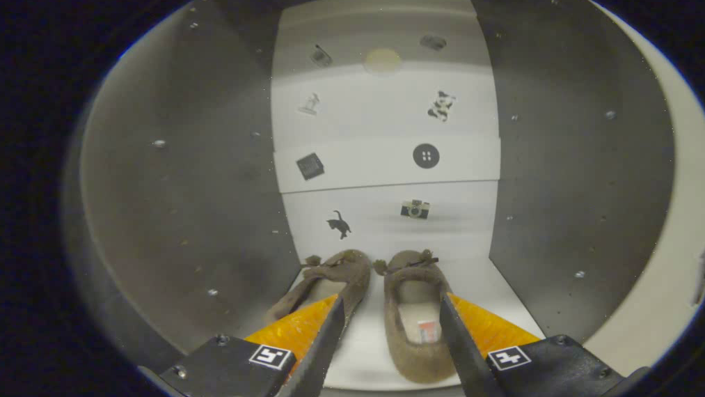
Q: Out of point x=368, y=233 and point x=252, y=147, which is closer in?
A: point x=252, y=147
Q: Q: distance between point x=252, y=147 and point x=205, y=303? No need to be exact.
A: 9 inches
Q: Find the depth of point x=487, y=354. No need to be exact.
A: 2 inches
